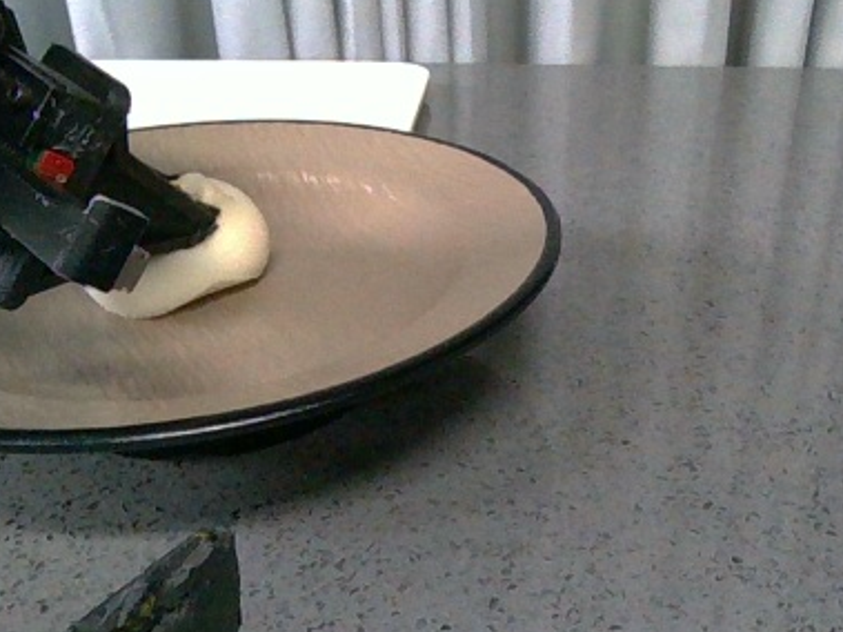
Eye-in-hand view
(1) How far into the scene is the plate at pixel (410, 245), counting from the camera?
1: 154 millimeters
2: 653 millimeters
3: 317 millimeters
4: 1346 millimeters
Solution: 3
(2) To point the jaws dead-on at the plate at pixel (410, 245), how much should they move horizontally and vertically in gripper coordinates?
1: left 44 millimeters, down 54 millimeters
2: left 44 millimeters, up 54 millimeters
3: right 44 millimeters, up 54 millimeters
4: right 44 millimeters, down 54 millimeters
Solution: 1
